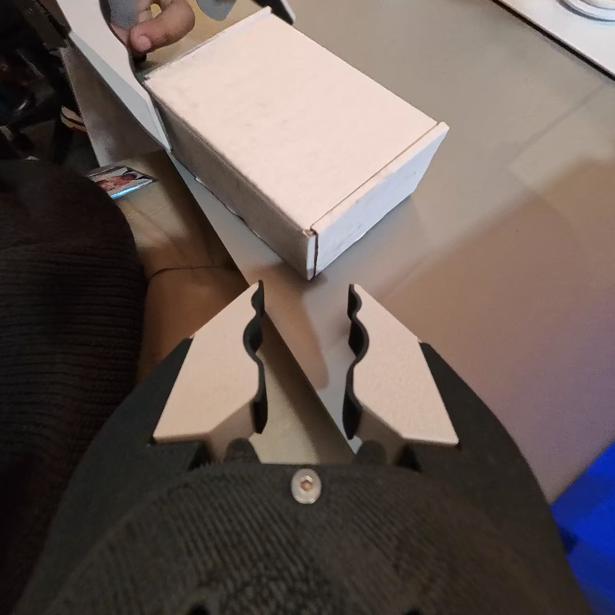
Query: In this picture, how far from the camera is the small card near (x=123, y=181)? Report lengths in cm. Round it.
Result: Its depth is about 29 centimeters.
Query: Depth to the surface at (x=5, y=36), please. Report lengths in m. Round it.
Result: Somewhere near 0.65 meters.
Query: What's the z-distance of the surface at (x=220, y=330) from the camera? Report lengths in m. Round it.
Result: About 0.10 meters from the camera.
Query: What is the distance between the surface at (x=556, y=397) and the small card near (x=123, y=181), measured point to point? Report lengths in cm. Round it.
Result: Close to 42 centimeters.
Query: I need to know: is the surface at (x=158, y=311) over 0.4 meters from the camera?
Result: no
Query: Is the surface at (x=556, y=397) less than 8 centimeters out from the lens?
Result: no
